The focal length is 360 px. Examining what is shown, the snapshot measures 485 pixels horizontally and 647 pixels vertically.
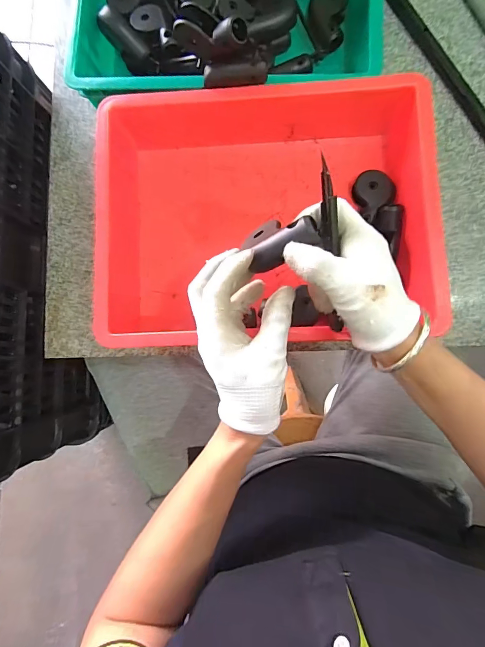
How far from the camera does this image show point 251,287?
33.8cm

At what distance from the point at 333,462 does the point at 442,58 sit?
0.525 m

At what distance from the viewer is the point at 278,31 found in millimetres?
414

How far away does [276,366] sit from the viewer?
0.276 meters

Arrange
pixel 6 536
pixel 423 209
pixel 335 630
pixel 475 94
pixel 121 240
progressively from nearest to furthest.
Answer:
pixel 335 630
pixel 423 209
pixel 121 240
pixel 475 94
pixel 6 536

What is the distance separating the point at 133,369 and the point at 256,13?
470 millimetres

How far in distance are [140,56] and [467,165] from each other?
410 mm

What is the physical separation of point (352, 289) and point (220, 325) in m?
0.098

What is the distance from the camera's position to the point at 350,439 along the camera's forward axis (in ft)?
1.593

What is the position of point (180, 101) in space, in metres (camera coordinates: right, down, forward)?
(-0.067, -0.239, 0.381)

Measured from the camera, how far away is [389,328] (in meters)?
0.258

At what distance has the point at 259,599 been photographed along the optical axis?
24.5 centimetres

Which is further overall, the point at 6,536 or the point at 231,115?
the point at 6,536

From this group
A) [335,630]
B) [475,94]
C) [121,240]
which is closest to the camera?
[335,630]

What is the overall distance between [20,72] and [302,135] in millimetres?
353

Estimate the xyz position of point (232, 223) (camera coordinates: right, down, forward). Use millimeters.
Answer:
(-12, -125, 445)

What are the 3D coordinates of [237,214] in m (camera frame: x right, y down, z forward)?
(-0.005, -0.136, 0.445)

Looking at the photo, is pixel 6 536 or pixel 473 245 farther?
pixel 6 536

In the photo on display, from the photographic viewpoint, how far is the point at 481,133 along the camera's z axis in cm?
42.6

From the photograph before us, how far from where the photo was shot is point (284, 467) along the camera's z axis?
18.69 inches

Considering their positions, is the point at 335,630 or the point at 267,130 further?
the point at 267,130

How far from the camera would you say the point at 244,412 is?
280 mm

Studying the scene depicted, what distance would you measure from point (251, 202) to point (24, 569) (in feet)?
4.721
